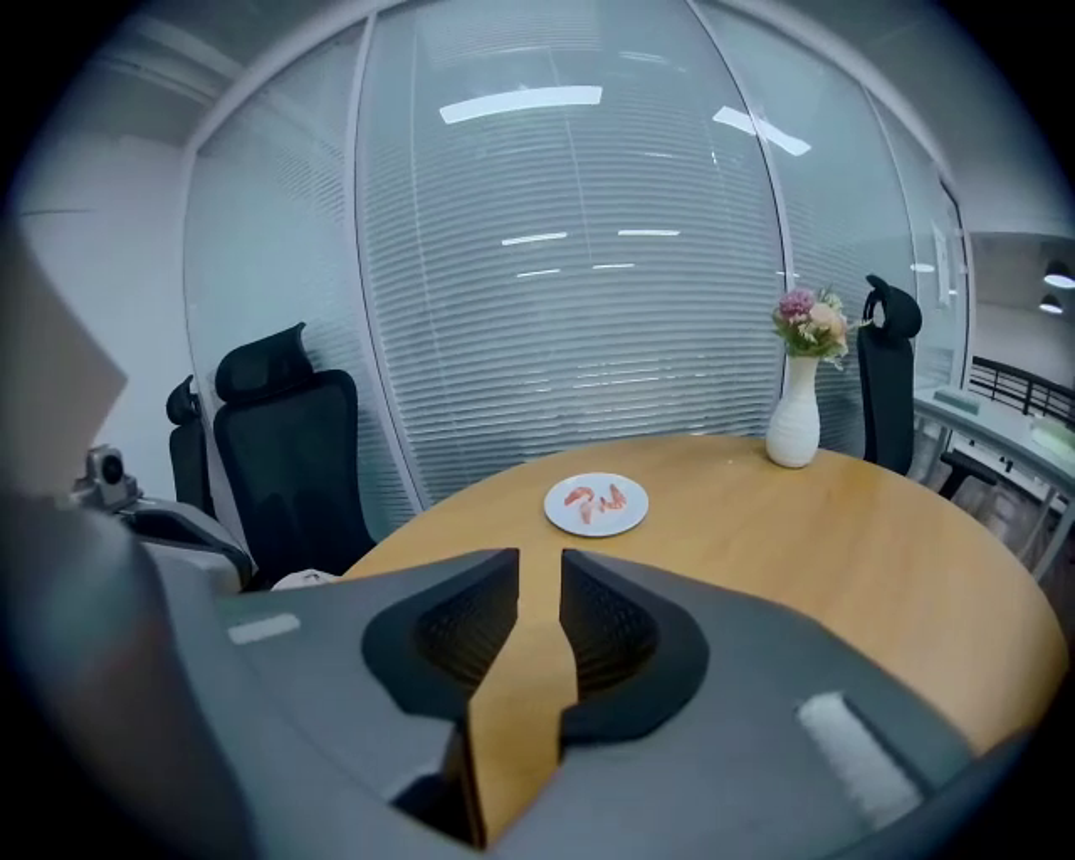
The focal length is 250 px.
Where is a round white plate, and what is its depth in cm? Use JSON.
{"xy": [597, 526], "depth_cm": 31.7}
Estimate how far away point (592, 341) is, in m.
0.544
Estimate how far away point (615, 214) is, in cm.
44.2
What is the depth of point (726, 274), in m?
0.465
